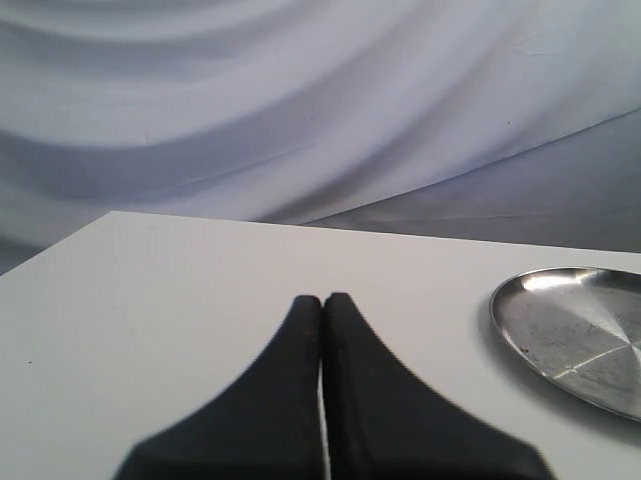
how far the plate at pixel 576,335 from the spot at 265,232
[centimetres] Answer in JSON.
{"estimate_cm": 40.5}
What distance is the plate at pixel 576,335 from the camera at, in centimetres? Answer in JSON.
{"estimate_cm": 45.9}
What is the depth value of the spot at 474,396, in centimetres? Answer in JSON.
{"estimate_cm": 39.8}
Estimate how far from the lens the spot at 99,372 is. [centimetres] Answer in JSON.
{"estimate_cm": 43.3}
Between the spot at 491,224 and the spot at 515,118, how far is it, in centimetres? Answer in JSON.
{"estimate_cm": 23.4}
